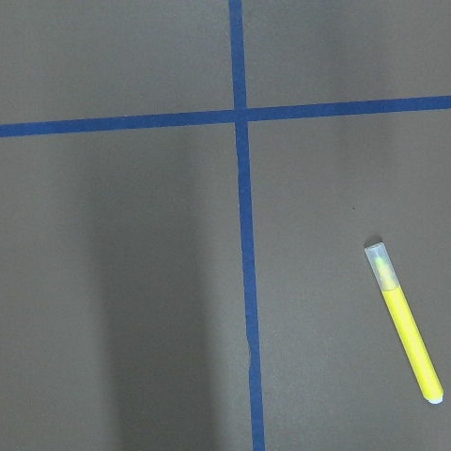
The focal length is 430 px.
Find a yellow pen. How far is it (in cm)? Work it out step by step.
Location: (376, 253)
Edge pixels: (373, 246), (437, 403)
Span in the image = sqrt((437 - 373)^2 + (403 - 246)^2) = 170 px
True span ≈ 13.9 cm
Distance = focal length * true span / span in the image = 430 * 13.9 / 170 = 35.2 cm
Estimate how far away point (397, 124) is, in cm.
34.4
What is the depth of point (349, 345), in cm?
35.6
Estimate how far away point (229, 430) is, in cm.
36.2
